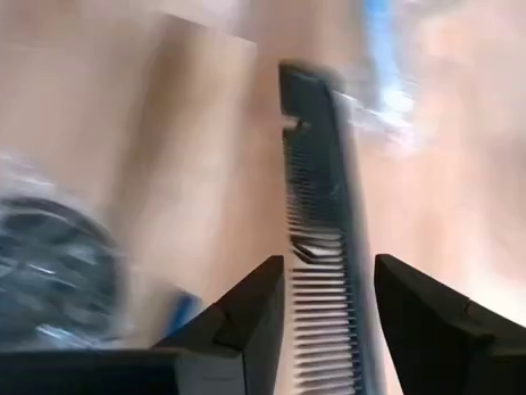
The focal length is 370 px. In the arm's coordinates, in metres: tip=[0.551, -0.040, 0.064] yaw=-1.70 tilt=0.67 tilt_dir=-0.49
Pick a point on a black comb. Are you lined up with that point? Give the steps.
Black comb: pixel (317, 228)
Spot straight below the gripper: (287, 278)
Gap right in the picture ≈ 0.014 m
Gap up in the picture ≈ 0.024 m
Picture right, in the arm's axes = (cos(yaw), sin(yaw)) = (cos(-1.70), sin(-1.70)) = (-0.129, -0.992)
Picture up, in the arm's axes = (-sin(yaw), cos(yaw)) = (0.992, -0.129)
Move = gap right * picture right + gap up * picture up = 0.014 * (-0.129, -0.992) + 0.024 * (0.992, -0.129) = (0.022, -0.017) m
New position = tip + move = (0.551, -0.040) + (0.022, -0.017) = (0.573, -0.057) m
Length of the move = sqrt(0.022^2 + (-0.017)^2) = 0.028 m
Lined up (within 0.02 m)? 0.028 >= 0.02, so no
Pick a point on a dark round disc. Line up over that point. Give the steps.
Dark round disc: pixel (38, 279)
Spot straight below the gripper: (287, 278)
Gap right in the picture ≈ -0.093 m
Gap up in the picture ≈ -0.003 m
Picture right, in the arm's axes = (cos(yaw), sin(yaw)) = (cos(-1.70), sin(-1.70)) = (-0.129, -0.992)
Picture up, in the arm's axes = (-sin(yaw), cos(yaw)) = (0.992, -0.129)
Move = gap right * picture right + gap up * picture up = -0.093 * (-0.129, -0.992) + (-0.003) * (0.992, -0.129) = (0.009, 0.093) m
New position = tip + move = (0.551, -0.040) + (0.009, 0.093) = (0.560, 0.053) m
Length of the move = sqrt(0.009^2 + 0.093^2) = 0.093 m
Lined up before the move (within 0.02 m)? 0.093 >= 0.02, so no
